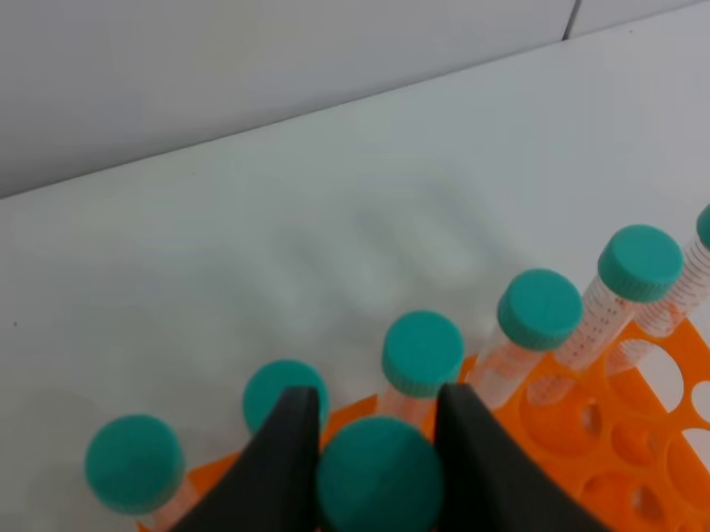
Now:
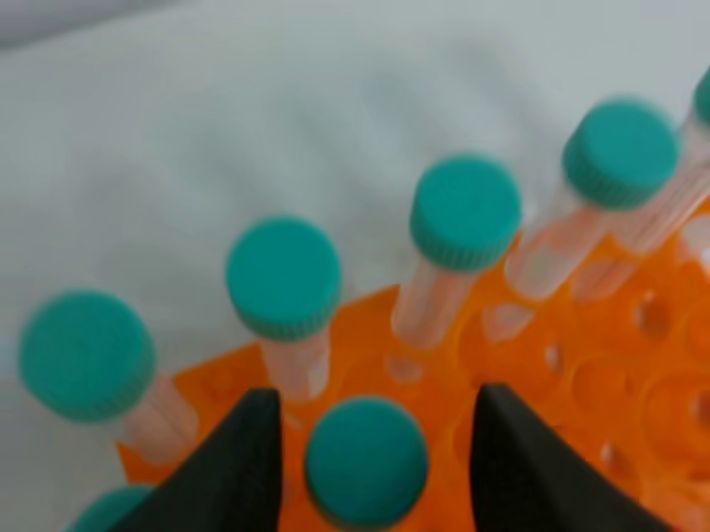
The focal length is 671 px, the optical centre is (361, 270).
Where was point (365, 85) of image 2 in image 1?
[352, 212]
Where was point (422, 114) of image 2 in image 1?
[400, 238]
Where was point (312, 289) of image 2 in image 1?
hidden
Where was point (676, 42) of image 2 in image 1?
[617, 177]
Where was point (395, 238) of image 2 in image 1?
[376, 347]
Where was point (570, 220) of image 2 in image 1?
[508, 354]
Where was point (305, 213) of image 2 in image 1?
[299, 324]
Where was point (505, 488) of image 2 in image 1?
on the gripper
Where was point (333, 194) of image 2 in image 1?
[323, 308]
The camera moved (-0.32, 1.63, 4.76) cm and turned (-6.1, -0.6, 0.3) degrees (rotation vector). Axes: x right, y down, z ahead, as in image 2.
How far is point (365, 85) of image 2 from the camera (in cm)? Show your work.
Match in image 1: (352, 212)
Lens distortion: small
Without the rotation = (352, 212) rotated by (6.1, 0.6, -0.3) degrees = (358, 139)
Disparity in y = 139 − 85 = 54 px
Pixels from centre = 139 − 270 = -131 px
Depth = (focal length × move down − pixels from centre × move ahead) / disparity = (671 × 1.63 − (-131) × 4.76) / 54 = (1093.73 − (-623.56)) / 54 = 1717.29 / 54 = 31.8 cm
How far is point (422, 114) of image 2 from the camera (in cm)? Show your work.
Match in image 1: (400, 238)
Lens distortion: small
Without the rotation = (400, 238) rotated by (6.1, 0.6, -0.3) degrees = (407, 165)
Disparity in y = 165 − 114 = 51 px
Pixels from centre = 165 − 270 = -105 px
Depth = (focal length × move down − pixels from centre × move ahead) / disparity = (671 × 1.63 − (-105) × 4.76) / 51 = (1093.73 − (-499.8)) / 51 = 1593.53 / 51 = 31.2 cm
